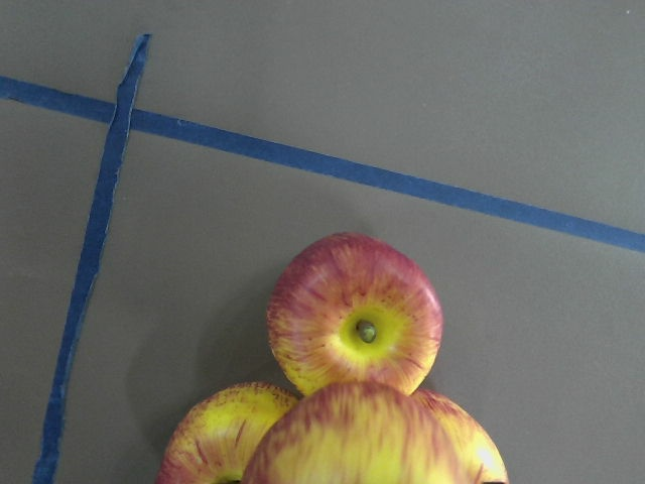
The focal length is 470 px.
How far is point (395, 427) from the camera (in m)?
0.125
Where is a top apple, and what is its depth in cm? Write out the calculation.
Position in the image: (355, 315)
Edge pixels: (267, 314), (441, 312)
Size in pixels = sqrt((441 - 267)^2 + (314 - 312)^2) = 174 px
True size: about 6.6 cm
Depth = focal length * true size / size in pixels = 470 * 6.6 / 174 = 17.8 cm
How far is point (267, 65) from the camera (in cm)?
22.1
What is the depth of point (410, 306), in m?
0.172
